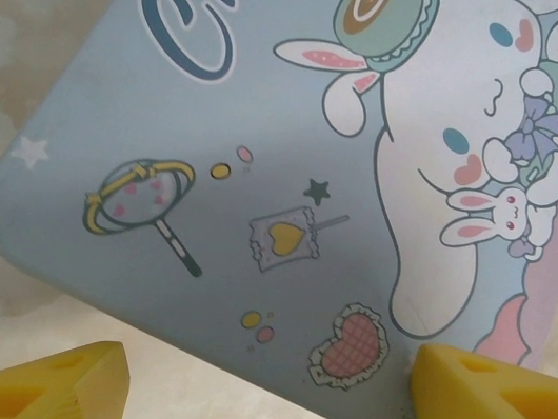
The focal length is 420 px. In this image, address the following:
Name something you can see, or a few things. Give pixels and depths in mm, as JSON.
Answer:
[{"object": "tin box", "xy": [254, 116], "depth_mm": 86}]

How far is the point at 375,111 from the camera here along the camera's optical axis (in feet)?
0.313

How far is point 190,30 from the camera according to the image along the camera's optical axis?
83 millimetres

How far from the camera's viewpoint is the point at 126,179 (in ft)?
0.252

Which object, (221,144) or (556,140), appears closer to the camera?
(221,144)

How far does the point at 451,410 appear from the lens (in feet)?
0.261

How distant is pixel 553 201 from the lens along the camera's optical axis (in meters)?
0.111

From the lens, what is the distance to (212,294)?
0.269 ft

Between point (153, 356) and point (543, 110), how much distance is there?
145mm

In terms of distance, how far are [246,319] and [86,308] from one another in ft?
0.273

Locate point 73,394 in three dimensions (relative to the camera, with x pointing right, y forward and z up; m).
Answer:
(-0.034, 0.067, -0.031)

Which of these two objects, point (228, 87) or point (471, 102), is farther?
point (471, 102)

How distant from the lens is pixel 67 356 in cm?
8.0

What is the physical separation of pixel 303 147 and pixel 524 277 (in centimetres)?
6.7

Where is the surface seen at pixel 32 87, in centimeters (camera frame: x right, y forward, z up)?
(-8.7, 14.3, 4.3)

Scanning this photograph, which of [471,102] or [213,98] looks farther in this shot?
[471,102]

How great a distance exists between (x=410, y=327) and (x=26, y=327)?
4.77 inches

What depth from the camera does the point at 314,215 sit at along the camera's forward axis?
0.088 metres
